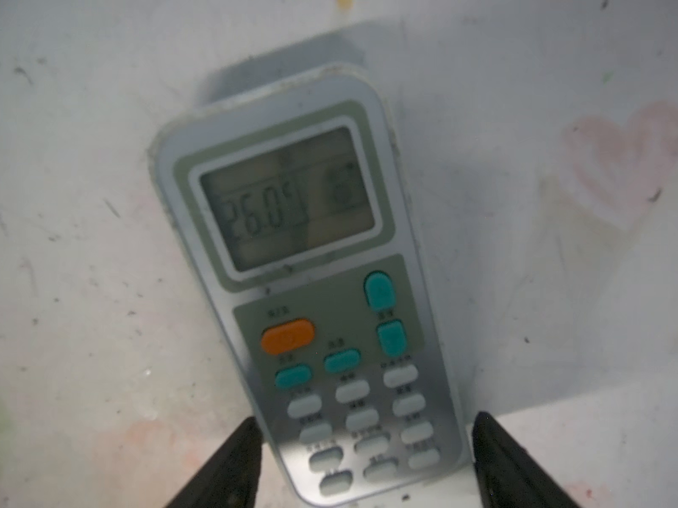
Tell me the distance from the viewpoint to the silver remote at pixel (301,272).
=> That's 7.0 centimeters.
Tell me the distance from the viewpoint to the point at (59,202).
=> That's 8.6 centimeters.
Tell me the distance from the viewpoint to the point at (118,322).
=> That's 9.2 centimeters.
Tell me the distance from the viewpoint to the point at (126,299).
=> That's 9.0 centimeters.
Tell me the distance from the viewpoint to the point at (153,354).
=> That's 9.4 centimeters.
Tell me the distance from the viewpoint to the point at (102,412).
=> That's 9.9 centimeters.
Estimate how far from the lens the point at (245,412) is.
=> The camera is 9.7 centimeters from the point at (245,412).
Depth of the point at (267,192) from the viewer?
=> 6.7 centimeters or so.
